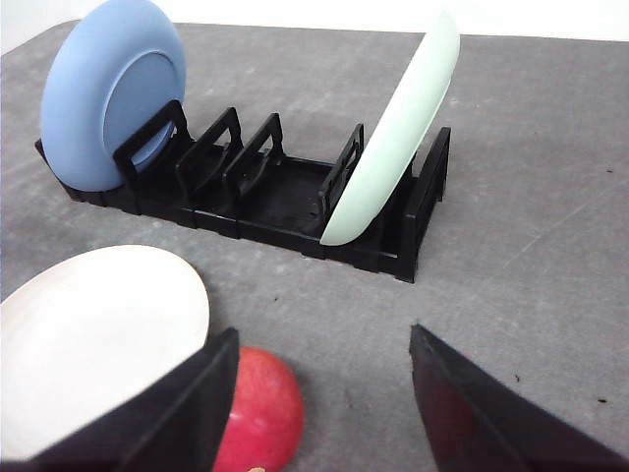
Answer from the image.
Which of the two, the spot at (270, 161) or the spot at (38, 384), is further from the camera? spot at (270, 161)
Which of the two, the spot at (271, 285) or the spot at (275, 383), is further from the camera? spot at (271, 285)
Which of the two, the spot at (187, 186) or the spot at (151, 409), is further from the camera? spot at (187, 186)
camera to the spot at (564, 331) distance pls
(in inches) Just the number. 13
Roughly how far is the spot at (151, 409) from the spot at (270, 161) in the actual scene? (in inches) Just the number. 16
